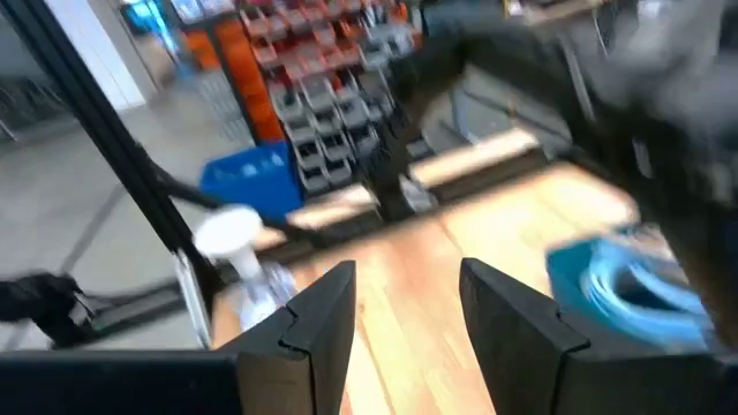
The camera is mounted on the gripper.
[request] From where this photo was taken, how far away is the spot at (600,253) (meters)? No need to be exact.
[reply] Around 0.46 m
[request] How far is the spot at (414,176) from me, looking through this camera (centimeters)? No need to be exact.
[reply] Around 83 cm
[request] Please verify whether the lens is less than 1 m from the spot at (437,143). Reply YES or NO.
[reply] NO
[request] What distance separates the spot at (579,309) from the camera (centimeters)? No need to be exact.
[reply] Around 44 cm
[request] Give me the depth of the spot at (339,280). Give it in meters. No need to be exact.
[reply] Around 0.09 m
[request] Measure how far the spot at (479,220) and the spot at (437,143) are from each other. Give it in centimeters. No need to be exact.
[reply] Around 218 cm
